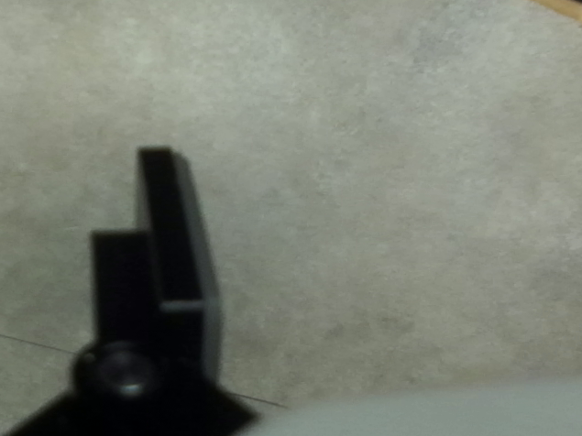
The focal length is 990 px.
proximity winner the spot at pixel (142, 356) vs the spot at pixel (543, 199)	The spot at pixel (142, 356)
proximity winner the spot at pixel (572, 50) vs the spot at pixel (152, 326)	The spot at pixel (152, 326)
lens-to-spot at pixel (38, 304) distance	0.326m
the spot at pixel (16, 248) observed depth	0.314m
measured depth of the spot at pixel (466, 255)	0.354m
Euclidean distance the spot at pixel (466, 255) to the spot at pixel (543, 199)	0.031m
